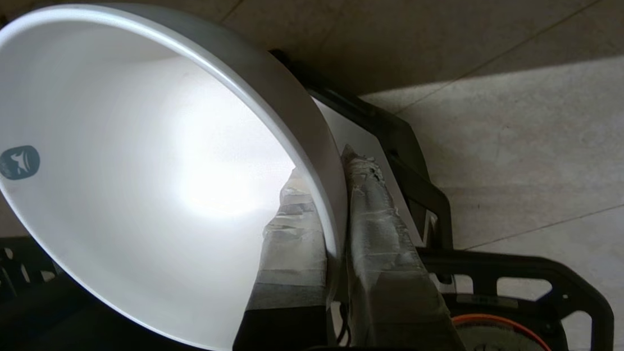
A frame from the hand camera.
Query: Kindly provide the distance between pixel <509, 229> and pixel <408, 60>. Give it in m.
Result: 0.393 metres.
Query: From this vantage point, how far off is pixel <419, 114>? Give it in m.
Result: 0.674 metres.
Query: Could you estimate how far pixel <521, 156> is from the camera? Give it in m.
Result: 0.649 metres.
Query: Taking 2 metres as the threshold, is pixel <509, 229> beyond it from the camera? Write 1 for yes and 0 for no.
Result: 0
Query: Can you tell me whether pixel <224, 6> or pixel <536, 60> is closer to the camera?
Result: Pixel <536, 60>.
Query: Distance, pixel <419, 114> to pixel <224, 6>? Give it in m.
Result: 0.416 metres.
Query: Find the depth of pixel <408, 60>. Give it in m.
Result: 0.633 metres.
